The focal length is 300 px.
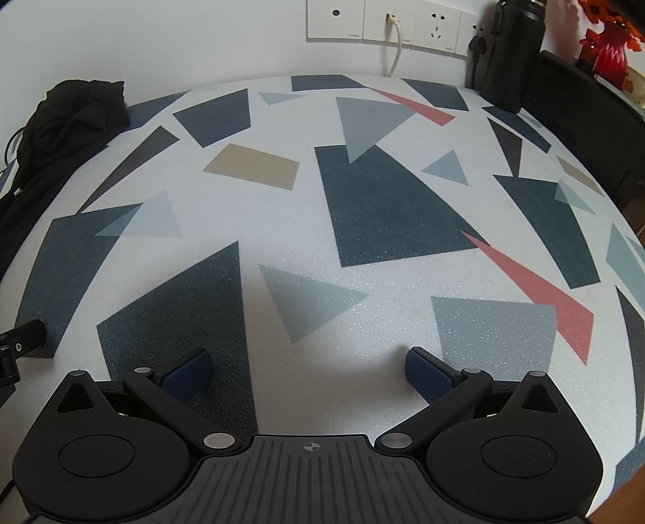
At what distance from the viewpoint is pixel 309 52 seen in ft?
1.218

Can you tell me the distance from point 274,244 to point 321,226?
0.117ft

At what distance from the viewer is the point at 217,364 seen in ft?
0.497

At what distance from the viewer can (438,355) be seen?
0.505 feet

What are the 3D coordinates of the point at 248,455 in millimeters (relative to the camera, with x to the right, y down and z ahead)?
(-12, 35, 52)

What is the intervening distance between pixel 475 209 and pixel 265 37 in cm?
38.6

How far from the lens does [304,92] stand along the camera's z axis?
1.145 feet

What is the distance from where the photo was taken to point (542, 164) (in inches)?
11.16

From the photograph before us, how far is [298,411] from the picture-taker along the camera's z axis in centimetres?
13.9

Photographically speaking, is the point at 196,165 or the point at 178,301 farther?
the point at 196,165

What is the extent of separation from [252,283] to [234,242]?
0.118ft

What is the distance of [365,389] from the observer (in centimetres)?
14.5

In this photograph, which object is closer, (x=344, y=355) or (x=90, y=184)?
(x=344, y=355)

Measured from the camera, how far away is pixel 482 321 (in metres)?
0.165

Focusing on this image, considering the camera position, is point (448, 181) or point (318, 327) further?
point (448, 181)

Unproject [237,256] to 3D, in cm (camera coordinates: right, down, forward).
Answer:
(-4.6, -1.6, 19.2)

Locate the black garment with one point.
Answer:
(69,117)

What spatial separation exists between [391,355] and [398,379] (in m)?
0.014
